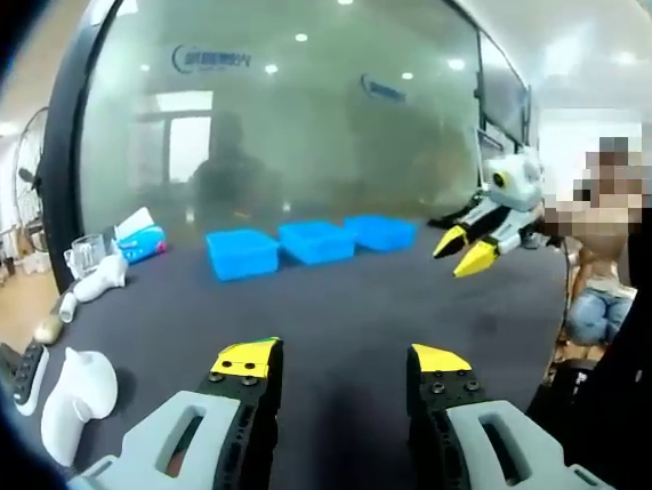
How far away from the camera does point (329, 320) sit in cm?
28.5

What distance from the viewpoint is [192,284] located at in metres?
0.366

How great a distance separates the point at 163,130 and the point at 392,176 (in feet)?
2.669

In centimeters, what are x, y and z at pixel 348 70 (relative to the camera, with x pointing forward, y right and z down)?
(68.7, 6.5, -61.3)

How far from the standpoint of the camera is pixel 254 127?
60.8cm

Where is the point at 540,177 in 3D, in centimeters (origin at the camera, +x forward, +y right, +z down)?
(20.4, 26.5, -8.6)

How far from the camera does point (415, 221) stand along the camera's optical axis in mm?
960

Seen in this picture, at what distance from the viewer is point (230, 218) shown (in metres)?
0.648

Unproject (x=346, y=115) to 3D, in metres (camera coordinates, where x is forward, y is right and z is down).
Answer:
(0.738, 0.062, -0.438)

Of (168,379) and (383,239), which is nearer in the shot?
(168,379)

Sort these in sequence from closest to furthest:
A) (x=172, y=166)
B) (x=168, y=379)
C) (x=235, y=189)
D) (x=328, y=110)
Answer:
(x=168, y=379) → (x=172, y=166) → (x=235, y=189) → (x=328, y=110)

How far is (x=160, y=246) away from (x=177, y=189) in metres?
0.164

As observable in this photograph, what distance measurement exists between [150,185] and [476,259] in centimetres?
72.0

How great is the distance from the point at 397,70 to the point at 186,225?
38.04 inches

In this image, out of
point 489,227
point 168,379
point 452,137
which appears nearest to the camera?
point 168,379

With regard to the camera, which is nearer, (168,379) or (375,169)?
(168,379)

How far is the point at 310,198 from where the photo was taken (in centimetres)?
75.8

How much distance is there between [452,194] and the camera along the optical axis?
1150 mm

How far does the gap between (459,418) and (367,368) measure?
0.166 metres

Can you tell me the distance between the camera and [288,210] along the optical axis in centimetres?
73.3

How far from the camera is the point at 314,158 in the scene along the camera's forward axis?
2.387ft

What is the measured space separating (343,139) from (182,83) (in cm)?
55.0
